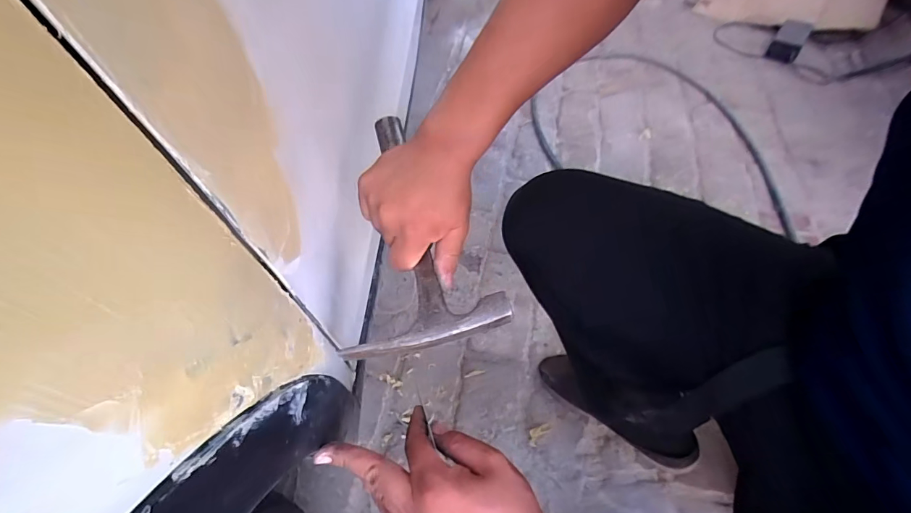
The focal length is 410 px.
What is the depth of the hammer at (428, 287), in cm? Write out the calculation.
Edge pixels: (392, 116), (392, 353)
True size across the view ≈ 23.3 cm
Size in the image = 353 - 116 = 237 px
Distance = focal length × true size / size in the image = 410 × 23.3 / 237 = 40.3 cm
